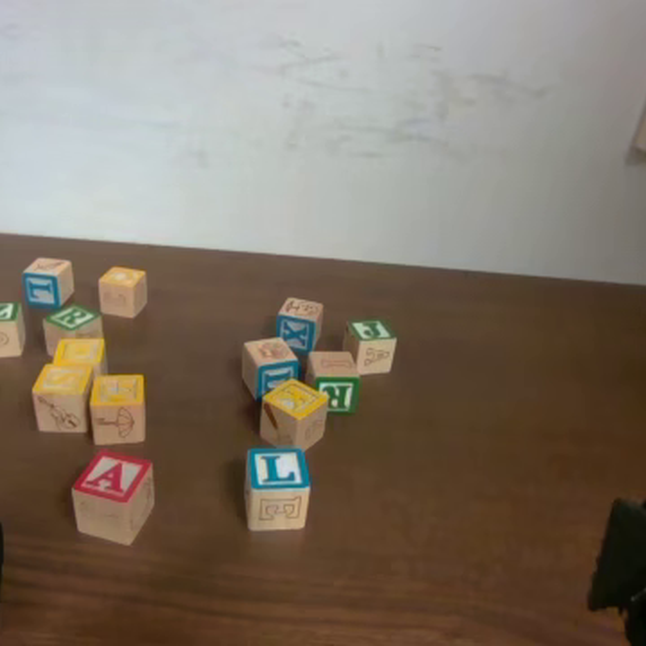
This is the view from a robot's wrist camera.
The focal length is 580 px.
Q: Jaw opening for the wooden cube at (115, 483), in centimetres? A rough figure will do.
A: 4 cm
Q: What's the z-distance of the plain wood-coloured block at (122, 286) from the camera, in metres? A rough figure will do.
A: 0.48 m
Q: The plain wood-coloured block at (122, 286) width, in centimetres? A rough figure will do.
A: 4 cm
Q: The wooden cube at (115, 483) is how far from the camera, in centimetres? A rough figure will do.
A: 29 cm
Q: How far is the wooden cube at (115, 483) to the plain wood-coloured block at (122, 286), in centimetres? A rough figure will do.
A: 23 cm
